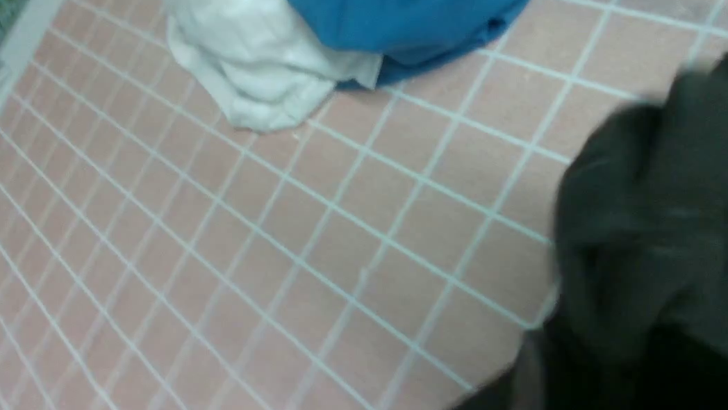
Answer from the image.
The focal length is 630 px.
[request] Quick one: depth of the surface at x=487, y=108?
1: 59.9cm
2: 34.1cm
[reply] 2: 34.1cm
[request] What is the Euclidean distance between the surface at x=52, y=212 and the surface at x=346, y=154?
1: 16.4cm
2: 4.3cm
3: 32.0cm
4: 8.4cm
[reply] 3: 32.0cm
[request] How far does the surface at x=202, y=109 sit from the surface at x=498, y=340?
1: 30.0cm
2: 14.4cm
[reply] 1: 30.0cm
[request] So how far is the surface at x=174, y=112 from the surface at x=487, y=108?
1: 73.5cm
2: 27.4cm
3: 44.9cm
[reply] 2: 27.4cm
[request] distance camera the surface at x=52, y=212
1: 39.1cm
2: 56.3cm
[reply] 2: 56.3cm
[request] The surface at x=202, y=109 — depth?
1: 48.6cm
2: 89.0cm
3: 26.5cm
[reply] 1: 48.6cm
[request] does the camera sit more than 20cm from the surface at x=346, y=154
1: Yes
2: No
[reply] 1: Yes
